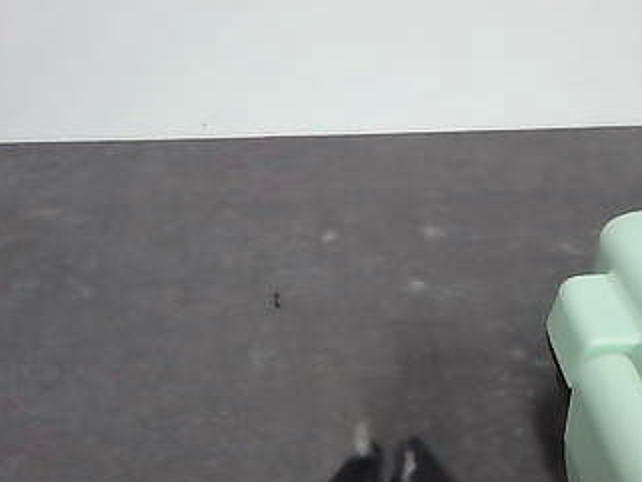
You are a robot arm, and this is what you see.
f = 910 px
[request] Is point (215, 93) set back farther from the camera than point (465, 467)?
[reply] yes
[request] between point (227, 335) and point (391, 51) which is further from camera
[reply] point (391, 51)
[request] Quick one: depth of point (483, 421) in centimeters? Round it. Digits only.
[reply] 38
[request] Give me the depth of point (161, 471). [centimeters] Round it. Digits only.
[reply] 36
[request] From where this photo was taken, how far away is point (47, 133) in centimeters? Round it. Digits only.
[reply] 74
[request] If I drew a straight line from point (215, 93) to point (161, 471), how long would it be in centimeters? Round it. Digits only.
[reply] 42
